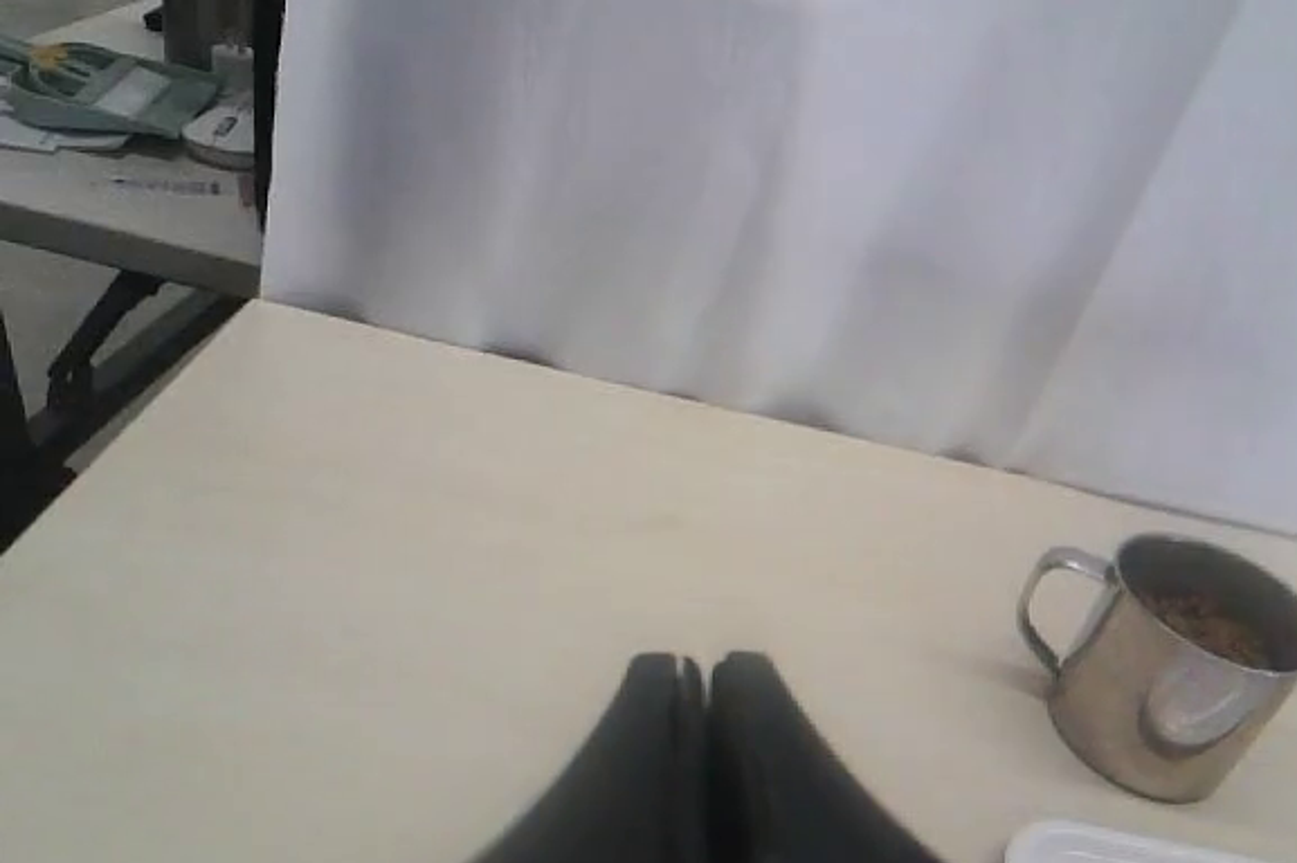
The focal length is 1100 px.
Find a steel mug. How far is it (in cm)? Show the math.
Position in the image: (1161, 713)
Edges: (1068, 745), (1229, 551)
Span in the image = sqrt((1229 - 1068)^2 + (745 - 551)^2) = 252 px
Physical span: about 10.8 cm
Depth = focal length * physical span / span in the image = 1100 * 10.8 / 252 = 47.1 cm
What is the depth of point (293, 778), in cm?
37.1
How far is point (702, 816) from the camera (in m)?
0.104
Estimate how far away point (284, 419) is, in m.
0.535
